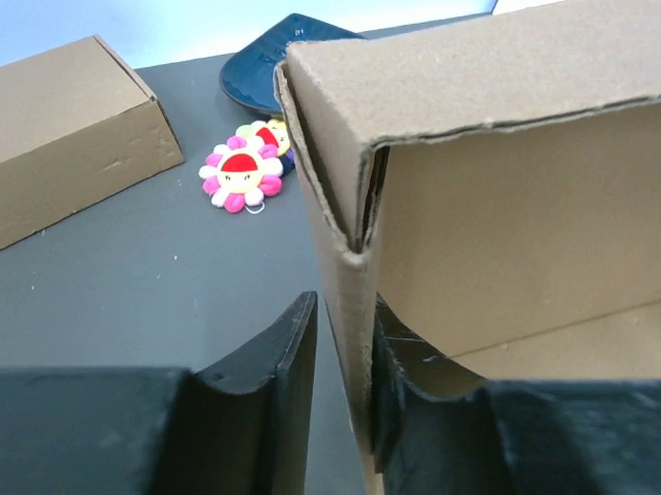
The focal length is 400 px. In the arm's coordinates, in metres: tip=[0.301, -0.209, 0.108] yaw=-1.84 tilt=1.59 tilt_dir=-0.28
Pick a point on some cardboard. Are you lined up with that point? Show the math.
Cardboard: pixel (86, 131)
Spot straight below the gripper: (338, 300)
Offset right in the image ≈ -0.197 m
Offset up in the image ≈ 0.185 m
Image right, in the arm's axes = (cos(yaw), sin(yaw)) = (cos(-1.84), sin(-1.84)) = (-0.266, -0.964)
Image up, in the arm's axes = (-sin(yaw), cos(yaw)) = (0.964, -0.266)
Move = offset right × image right + offset up × image up = -0.197 × (-0.266, -0.964) + 0.185 × (0.964, -0.266) = (0.231, 0.141) m
Goal = tip + move = (0.301, -0.209) + (0.231, 0.141) = (0.532, -0.068) m
Distance to move = √(0.231² + 0.141²) = 0.271 m
Lined up (within 0.02 m)? 0.271 ≥ 0.02, so no
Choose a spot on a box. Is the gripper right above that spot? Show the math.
Box: pixel (478, 155)
Spot straight below the gripper: (338, 300)
Offset right in the image ≈ 0.054 m
Offset up in the image ≈ 0.040 m
Image right, in the arm's axes = (cos(yaw), sin(yaw)) = (cos(-1.84), sin(-1.84)) = (-0.266, -0.964)
Image up, in the arm's axes = (-sin(yaw), cos(yaw)) = (0.964, -0.266)
Move = offset right × image right + offset up × image up = 0.054 × (-0.266, -0.964) + 0.040 × (0.964, -0.266) = (0.024, -0.063) m
Goal = tip + move = (0.301, -0.209) + (0.024, -0.063) = (0.325, -0.272) m
Distance to move = √(0.024² + (-0.063)²) = 0.067 m
Lined up (within 0.02 m)? 0.067 ≥ 0.02, so no
